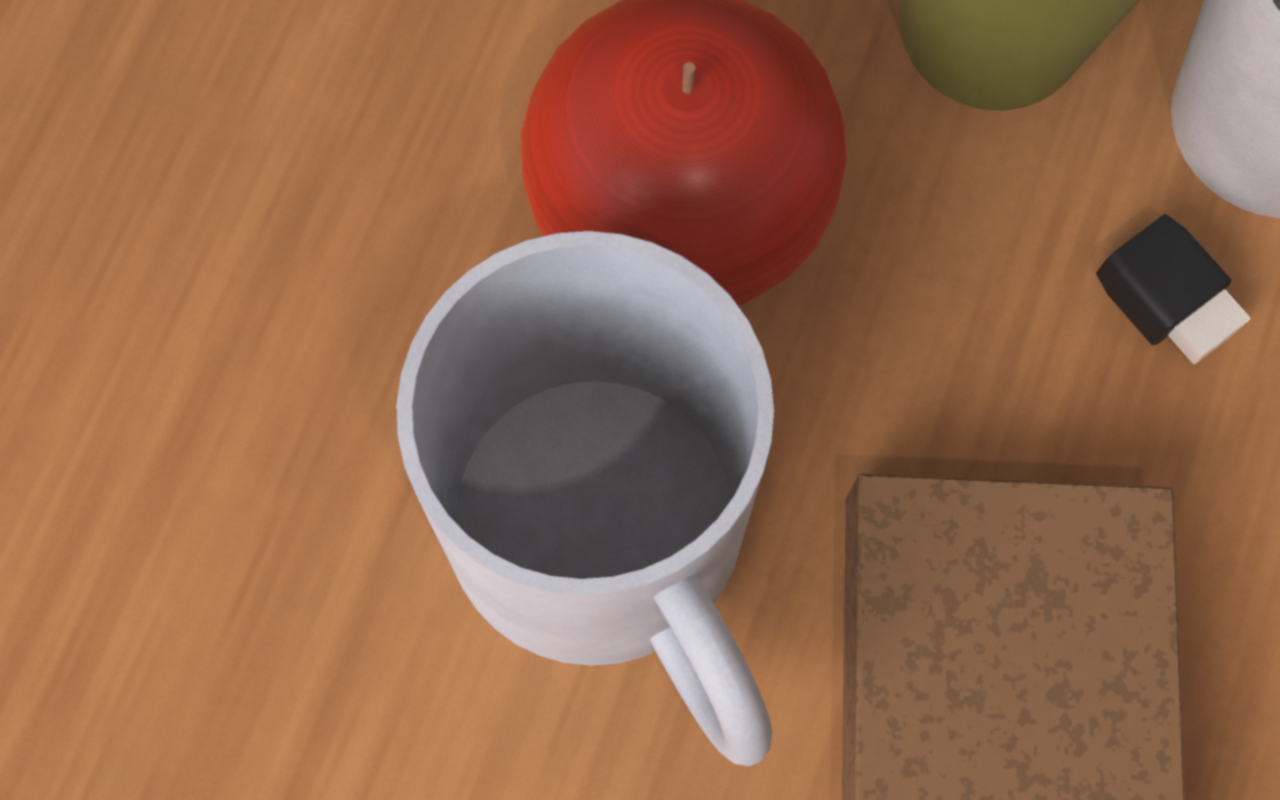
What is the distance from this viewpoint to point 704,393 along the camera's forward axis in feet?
1.384

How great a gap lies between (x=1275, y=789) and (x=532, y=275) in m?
0.217

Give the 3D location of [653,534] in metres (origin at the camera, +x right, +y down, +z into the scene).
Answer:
(0.003, 0.033, 0.445)

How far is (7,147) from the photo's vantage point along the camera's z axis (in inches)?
18.74

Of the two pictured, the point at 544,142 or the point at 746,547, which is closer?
the point at 544,142

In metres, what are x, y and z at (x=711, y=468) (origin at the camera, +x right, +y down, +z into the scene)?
(0.018, 0.017, 0.449)

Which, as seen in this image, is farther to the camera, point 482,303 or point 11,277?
point 11,277

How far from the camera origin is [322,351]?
1.513 feet

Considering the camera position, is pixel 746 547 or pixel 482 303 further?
pixel 746 547

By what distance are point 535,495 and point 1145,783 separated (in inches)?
6.17

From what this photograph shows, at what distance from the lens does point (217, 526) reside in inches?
17.67

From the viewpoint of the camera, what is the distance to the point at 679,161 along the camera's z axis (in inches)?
15.80

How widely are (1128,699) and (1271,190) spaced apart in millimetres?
135

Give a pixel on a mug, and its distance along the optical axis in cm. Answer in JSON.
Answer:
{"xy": [597, 459], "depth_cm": 45.0}

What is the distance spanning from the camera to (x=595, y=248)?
0.365 meters

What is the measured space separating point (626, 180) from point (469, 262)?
0.077m

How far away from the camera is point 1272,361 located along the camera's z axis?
46.2cm

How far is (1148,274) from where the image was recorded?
450mm
